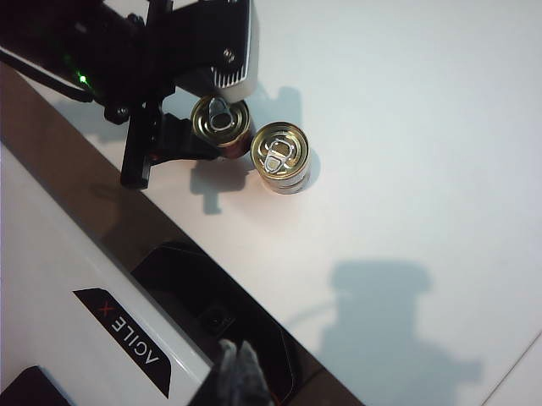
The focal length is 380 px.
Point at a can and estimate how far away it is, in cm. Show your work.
Position in the image: (279, 148)
Opposite edges: (251, 157), (309, 157)
Apparent size = 309 - 251 = 58 px
Physical size ≈ 5.3 cm
Depth = focal length × physical size / apparent size = 380 × 5.3 / 58 = 34.7 cm
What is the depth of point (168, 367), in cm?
38.9
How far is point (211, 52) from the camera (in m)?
0.236
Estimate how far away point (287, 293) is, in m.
0.394
